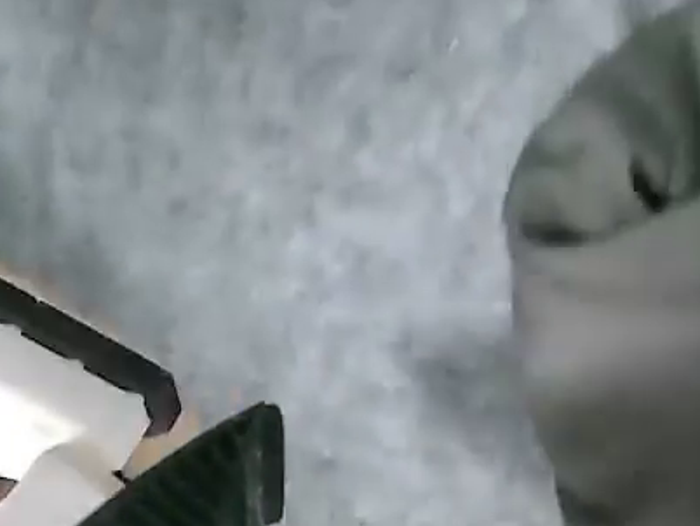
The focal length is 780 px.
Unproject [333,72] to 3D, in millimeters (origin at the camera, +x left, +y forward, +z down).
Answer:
(3, 120, -29)

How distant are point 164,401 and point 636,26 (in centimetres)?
12.5

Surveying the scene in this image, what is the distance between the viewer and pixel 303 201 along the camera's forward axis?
13.6 centimetres

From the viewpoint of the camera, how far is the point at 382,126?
4.86 inches

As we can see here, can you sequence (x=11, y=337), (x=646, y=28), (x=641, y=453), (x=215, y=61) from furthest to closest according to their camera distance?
(x=11, y=337)
(x=641, y=453)
(x=215, y=61)
(x=646, y=28)

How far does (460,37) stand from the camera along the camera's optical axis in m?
0.111

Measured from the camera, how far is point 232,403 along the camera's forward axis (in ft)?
0.570

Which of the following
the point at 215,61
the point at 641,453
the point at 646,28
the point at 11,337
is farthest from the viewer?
the point at 11,337

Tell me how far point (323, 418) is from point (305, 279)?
37 millimetres

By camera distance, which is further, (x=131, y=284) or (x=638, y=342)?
(x=131, y=284)

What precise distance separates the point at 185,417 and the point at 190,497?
0.080 m

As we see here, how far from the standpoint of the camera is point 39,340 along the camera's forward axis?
0.577ft

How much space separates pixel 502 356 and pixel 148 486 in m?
0.069

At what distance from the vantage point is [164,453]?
0.190 m

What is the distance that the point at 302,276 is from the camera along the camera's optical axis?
14.7cm

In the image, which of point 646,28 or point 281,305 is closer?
point 646,28

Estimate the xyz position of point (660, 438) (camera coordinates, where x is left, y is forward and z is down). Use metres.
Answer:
(-0.058, 0.145, 0.032)

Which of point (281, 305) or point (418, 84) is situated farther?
point (281, 305)

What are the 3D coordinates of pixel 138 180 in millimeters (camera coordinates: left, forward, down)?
(39, 144, -15)

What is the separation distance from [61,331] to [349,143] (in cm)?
8.7

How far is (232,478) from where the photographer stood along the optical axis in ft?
0.358

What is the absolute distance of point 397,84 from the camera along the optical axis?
0.118 meters

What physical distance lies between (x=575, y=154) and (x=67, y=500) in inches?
5.34
